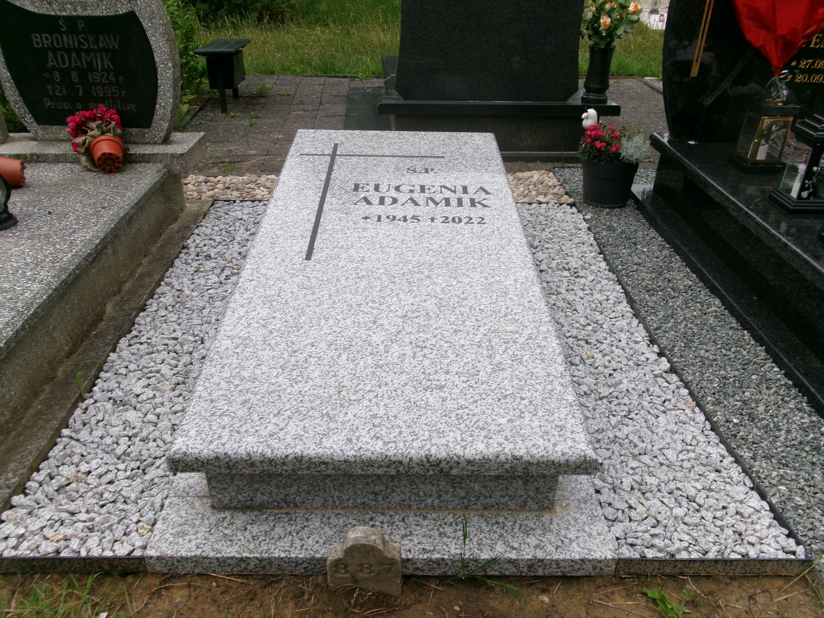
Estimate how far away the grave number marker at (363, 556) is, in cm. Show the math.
Edges: (326, 560), (401, 560)
Physical size across the line of sight ≈ 14.9 cm
Size in the image = 401 - 326 = 75 px
Focal length ≈ 670 px
Depth = focal length * physical size / size in the image = 670 * 14.9 / 75 = 133.1 cm
